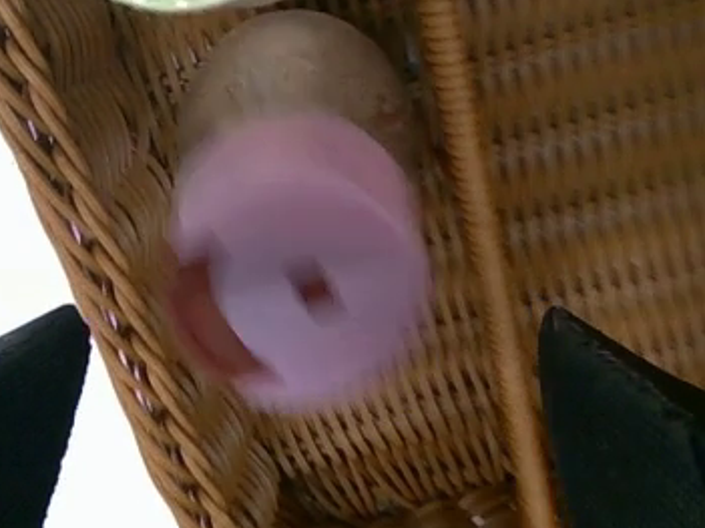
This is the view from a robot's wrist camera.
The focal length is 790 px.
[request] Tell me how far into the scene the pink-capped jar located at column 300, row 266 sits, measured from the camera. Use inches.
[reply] Looking through the camera, the pink-capped jar located at column 300, row 266 is about 5.3 in away.
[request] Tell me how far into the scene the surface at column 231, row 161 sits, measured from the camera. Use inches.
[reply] Looking through the camera, the surface at column 231, row 161 is about 5.2 in away.
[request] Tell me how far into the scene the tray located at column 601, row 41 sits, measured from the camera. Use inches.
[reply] Looking through the camera, the tray located at column 601, row 41 is about 8.9 in away.
